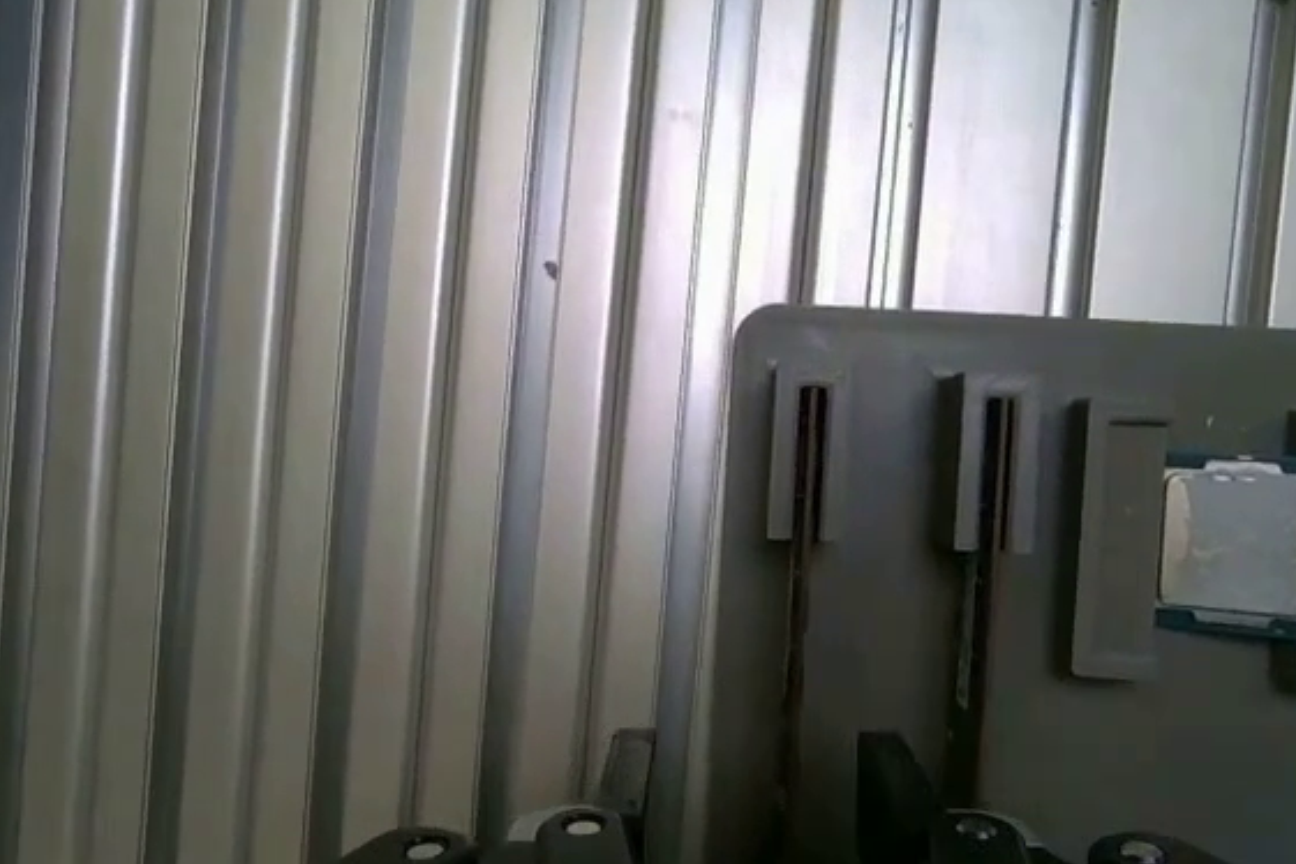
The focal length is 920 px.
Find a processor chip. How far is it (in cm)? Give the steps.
Position in the image: (1255, 525)
Endpoints: (1245, 634), (1258, 458)
Size in the image = √((1258 - 1245)² + (634 - 458)²) = 176 px
Real size ≈ 3.6 cm
Depth = focal length · real size / size in the image = 920 · 3.6 / 176 = 18.8 cm
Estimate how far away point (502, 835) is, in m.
0.211
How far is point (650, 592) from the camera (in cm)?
20.7
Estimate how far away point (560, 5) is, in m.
0.210
